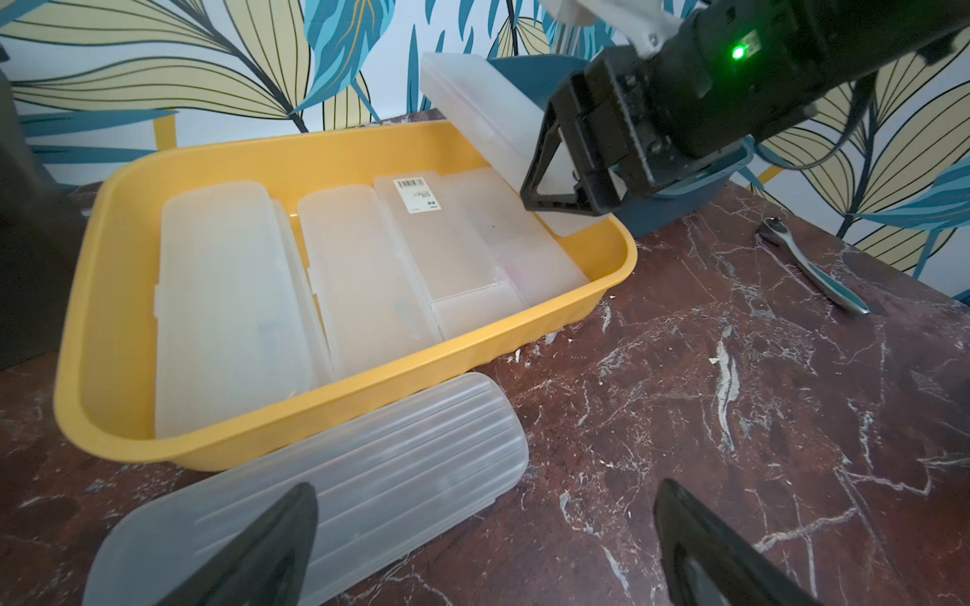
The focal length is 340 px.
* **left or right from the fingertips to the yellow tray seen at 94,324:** left
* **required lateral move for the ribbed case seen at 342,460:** left
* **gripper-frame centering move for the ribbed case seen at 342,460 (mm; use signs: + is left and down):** [84, 81]
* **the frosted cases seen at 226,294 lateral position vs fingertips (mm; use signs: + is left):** 168
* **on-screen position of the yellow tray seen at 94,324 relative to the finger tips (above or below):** above
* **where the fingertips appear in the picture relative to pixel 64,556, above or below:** above
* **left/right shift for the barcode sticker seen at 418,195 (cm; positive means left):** 7
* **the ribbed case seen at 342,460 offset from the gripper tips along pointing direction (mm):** 77
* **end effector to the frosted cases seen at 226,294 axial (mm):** 137
